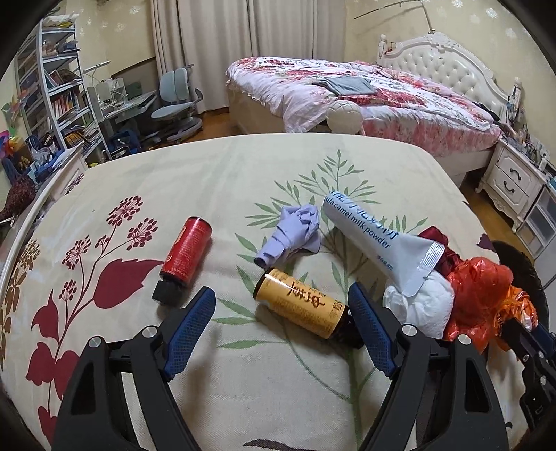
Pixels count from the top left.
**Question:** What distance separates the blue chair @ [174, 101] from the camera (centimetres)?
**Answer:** I'd say 178.7 centimetres.

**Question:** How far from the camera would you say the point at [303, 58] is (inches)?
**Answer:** I'd estimate 83.1 inches.

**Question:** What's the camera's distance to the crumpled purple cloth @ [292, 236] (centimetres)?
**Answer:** Maybe 14.4 centimetres.

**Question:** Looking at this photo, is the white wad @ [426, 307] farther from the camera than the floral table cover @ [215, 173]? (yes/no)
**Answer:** no

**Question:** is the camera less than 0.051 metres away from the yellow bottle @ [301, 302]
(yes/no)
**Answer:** no

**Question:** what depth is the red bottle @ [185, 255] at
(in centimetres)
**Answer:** Maybe 14.0 centimetres.

